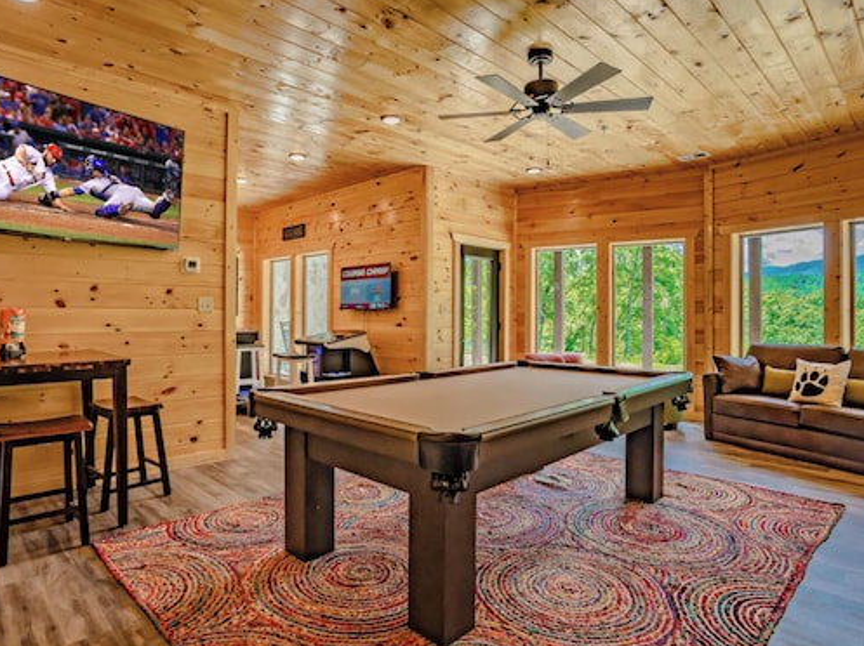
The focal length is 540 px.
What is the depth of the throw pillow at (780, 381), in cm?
464.5
